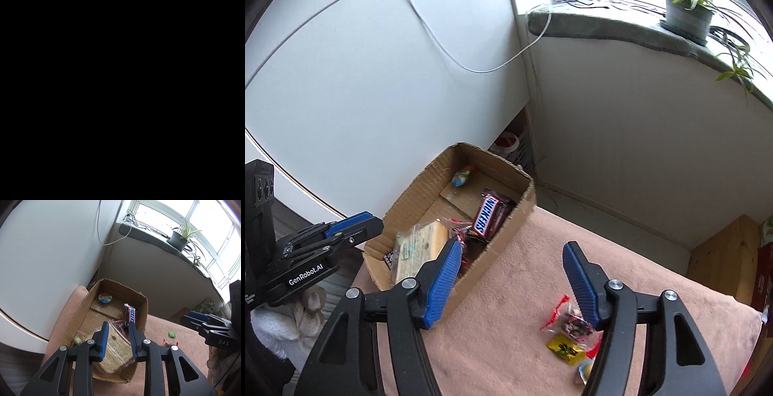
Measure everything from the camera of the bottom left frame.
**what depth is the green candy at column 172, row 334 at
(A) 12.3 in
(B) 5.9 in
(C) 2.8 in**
(A) 12.3 in

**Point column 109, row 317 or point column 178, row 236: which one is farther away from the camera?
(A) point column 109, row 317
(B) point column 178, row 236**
(B) point column 178, row 236

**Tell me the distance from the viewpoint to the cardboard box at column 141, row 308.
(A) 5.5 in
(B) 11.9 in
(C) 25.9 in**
(B) 11.9 in

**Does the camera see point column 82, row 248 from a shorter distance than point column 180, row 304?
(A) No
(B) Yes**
(B) Yes

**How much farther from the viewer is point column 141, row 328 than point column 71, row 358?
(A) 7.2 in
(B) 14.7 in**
(A) 7.2 in

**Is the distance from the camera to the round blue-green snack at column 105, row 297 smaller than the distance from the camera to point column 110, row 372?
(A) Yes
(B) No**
(B) No

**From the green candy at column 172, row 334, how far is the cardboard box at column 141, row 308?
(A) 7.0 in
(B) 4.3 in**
(A) 7.0 in

